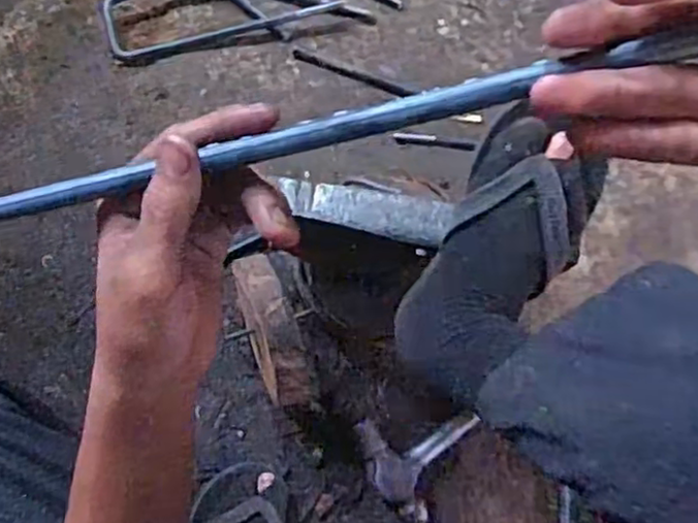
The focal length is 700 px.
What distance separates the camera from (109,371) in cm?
31.0

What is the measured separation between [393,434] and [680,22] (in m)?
0.77

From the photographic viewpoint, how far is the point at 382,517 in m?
0.96

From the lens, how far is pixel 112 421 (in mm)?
317

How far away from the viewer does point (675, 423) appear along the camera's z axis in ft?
1.52

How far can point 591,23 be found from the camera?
264 millimetres

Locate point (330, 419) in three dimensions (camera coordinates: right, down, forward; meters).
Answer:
(-0.035, 0.206, 0.970)

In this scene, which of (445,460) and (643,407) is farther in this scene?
(445,460)

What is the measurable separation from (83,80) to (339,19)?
0.41 metres

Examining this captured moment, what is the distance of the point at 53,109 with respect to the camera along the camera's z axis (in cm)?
98.6

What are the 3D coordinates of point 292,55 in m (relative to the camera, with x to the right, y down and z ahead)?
(-0.092, -0.318, 1.067)

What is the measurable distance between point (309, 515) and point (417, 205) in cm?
47.7

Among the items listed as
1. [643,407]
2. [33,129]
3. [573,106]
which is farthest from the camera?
[33,129]

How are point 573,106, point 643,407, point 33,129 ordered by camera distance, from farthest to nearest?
point 33,129 → point 643,407 → point 573,106

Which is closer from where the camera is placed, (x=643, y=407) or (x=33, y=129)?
(x=643, y=407)

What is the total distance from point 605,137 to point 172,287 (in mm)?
170

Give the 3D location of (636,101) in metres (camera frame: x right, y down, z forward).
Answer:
(0.093, -0.056, 0.266)

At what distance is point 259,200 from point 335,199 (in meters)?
0.38

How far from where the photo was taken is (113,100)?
3.301ft

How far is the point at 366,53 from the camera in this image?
1107mm

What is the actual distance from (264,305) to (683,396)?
0.46m

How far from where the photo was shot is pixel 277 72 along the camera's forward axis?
1063mm
